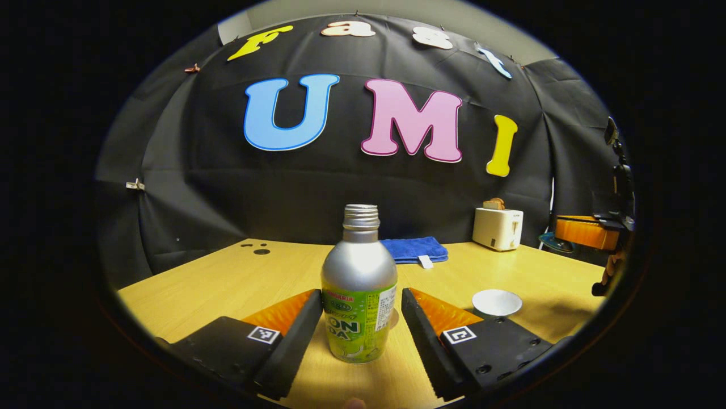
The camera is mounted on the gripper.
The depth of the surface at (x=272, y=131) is 492 millimetres.
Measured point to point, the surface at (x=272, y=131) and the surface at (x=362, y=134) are 295 millimetres apart.
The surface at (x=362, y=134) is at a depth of 519 millimetres.
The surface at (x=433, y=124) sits 527 millimetres from the camera.
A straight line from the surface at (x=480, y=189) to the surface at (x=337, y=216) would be 566 millimetres long.
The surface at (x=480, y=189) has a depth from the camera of 618 millimetres.
